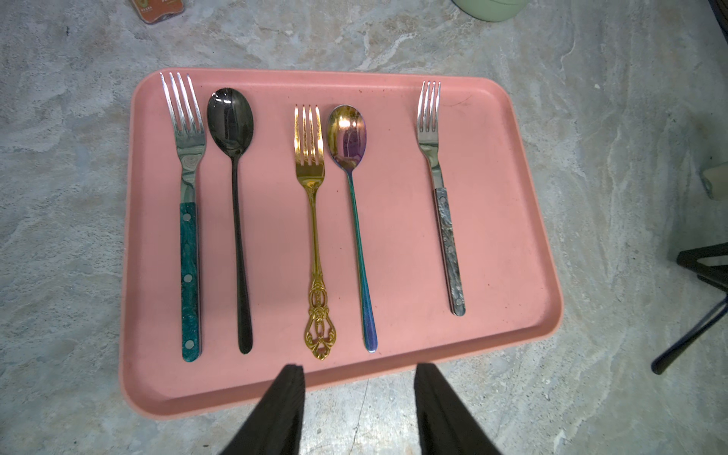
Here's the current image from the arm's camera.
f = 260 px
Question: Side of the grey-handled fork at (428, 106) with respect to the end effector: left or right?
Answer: The grey-handled fork at (428, 106) is positioned to the gripper's right.

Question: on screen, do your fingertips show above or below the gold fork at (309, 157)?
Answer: In the picture, the fingertips are below the gold fork at (309, 157).

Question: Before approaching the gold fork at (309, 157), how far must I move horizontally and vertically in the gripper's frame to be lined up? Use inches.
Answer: Aligning the claw with the gold fork at (309, 157) in the tool frame takes 1.9 inches left and 1.4 inches up.

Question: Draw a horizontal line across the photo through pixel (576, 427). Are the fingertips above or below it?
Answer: The fingertips appear above pixel (576, 427) in the photo.

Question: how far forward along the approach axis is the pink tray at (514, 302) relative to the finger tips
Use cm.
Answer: Measured along the approach axis, the fingertips are short of the pink tray at (514, 302) by 13.4 centimetres.

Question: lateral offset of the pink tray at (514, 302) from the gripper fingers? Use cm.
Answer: The lateral move that lines the hand up with the pink tray at (514, 302) is 15.4 centimetres right.

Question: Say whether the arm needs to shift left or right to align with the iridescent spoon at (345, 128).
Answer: For alignment with the iridescent spoon at (345, 128), the direction of travel is left.

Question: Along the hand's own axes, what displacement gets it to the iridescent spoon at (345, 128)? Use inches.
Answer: In the end effector's own frame, reaching the iridescent spoon at (345, 128) takes a move of 0.6 inches left, 2.3 inches up and 7.3 inches forward.

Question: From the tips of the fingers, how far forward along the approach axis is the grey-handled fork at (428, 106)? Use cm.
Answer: Ignoring sideways offset, the grey-handled fork at (428, 106) is ahead of the fingertips along the gripper's pointing direction by 24.8 centimetres.

